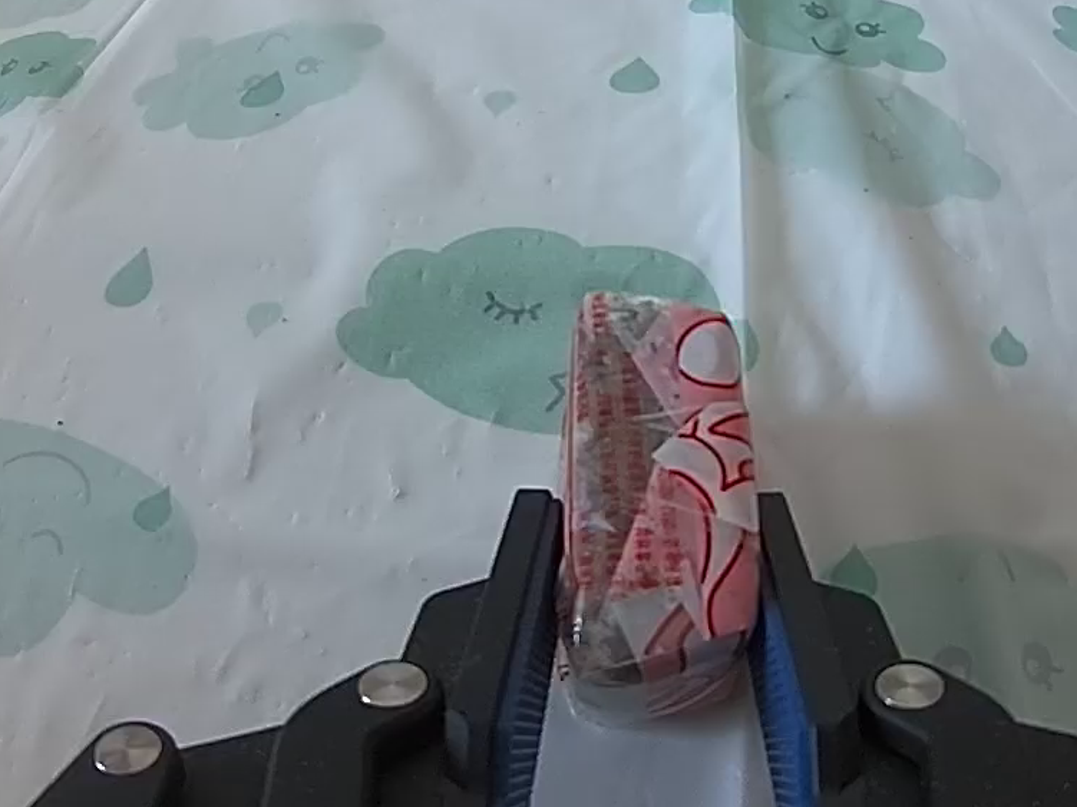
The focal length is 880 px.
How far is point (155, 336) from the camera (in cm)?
15.2
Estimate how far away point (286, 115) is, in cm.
19.4
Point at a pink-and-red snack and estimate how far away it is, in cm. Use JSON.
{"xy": [660, 519], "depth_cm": 9.9}
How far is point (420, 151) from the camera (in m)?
0.185
